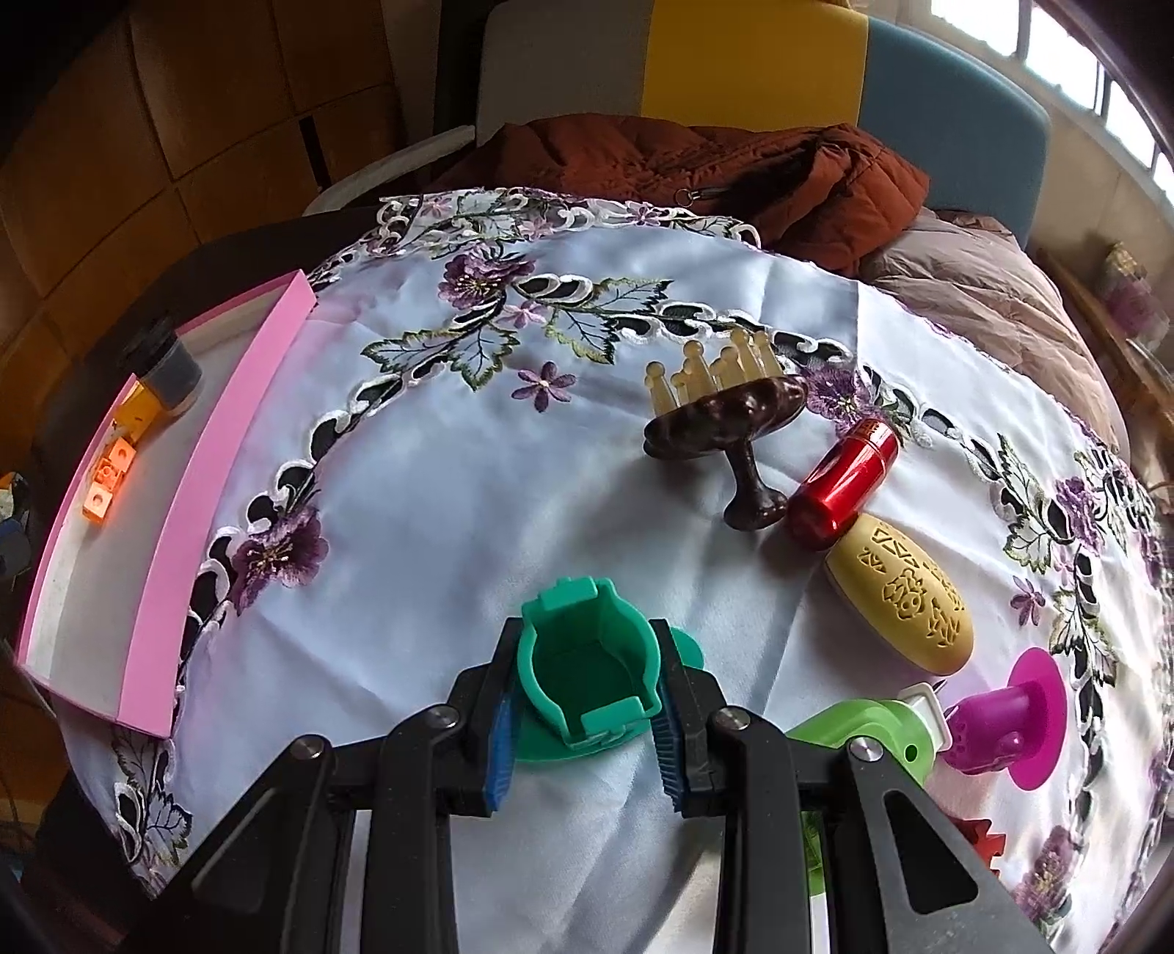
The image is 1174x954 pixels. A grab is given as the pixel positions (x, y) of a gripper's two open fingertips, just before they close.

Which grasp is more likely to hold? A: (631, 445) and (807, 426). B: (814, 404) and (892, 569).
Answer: A

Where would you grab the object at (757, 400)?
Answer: [[616, 415], [809, 415]]

